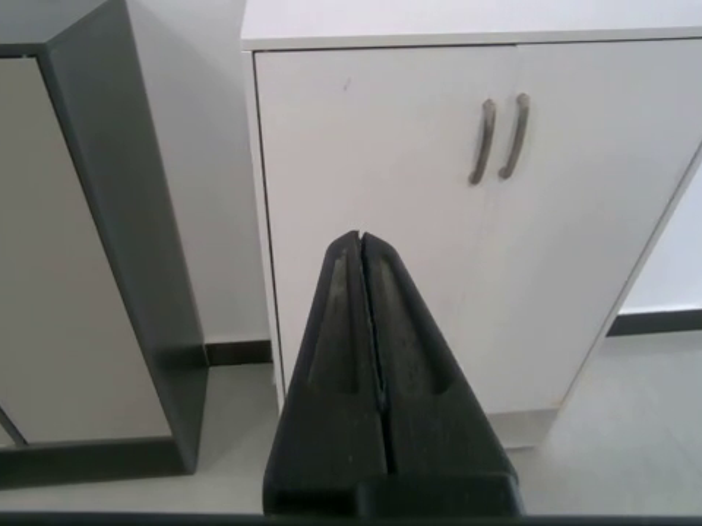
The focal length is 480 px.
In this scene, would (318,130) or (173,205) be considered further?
(173,205)

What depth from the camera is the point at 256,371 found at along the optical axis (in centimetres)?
94.7

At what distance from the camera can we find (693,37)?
41.9 cm

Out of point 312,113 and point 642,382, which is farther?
point 642,382

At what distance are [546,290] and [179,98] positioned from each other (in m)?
0.541

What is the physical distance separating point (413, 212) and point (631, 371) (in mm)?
753

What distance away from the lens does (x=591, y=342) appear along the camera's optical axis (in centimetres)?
68.0

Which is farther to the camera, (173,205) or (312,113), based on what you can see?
(173,205)

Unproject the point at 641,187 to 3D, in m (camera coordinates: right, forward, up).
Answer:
(0.305, 0.521, 0.079)

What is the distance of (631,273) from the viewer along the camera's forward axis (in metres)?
0.604

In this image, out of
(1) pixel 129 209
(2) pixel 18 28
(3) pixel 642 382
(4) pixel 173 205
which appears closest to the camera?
(2) pixel 18 28

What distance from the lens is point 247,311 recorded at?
89.4 cm

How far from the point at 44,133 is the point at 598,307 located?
0.659 metres

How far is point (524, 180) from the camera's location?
492 mm

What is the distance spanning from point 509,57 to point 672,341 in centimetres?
91.6

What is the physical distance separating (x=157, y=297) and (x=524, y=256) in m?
0.469

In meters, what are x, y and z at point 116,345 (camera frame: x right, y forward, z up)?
(-0.291, 0.570, -0.102)

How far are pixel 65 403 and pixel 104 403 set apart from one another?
0.169ft

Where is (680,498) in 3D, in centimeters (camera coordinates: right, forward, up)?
(53.8, 80.3, -38.7)

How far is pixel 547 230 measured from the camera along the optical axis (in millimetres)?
538

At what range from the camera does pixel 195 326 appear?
0.855m

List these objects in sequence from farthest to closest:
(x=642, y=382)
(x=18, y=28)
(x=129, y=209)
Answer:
(x=642, y=382) > (x=129, y=209) > (x=18, y=28)

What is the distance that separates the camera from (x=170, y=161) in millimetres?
692
